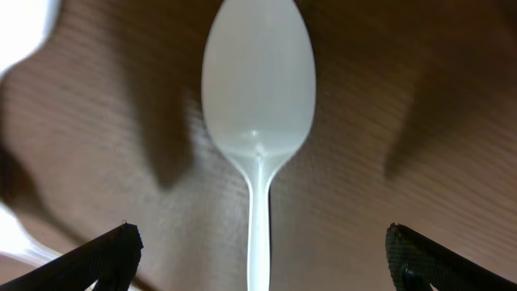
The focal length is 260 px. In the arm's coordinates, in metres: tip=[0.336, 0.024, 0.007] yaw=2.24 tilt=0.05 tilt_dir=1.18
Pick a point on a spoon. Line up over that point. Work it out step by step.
Spoon: at (259, 76)
Going straight down, the gripper lands at: (257, 207)
Error right in the picture ≈ 0.000 m
Error up in the picture ≈ 0.056 m
Picture right, in the arm's axes = (cos(yaw), sin(yaw)) = (cos(2.24), sin(2.24)) = (-0.620, 0.784)
Picture up, in the arm's axes = (-sin(yaw), cos(yaw)) = (-0.784, -0.620)
Move = error right · picture right + error up · picture up = 0.000 · (-0.620, 0.784) + 0.056 · (-0.784, -0.620) = (-0.044, -0.035) m
Target = tip + move = (0.336, 0.024) + (-0.044, -0.035) = (0.292, -0.011) m
Distance to move = √((-0.044)² + (-0.035)²) = 0.056 m
Lined up already (within 0.02 m)? 0.056 ≥ 0.02, so no
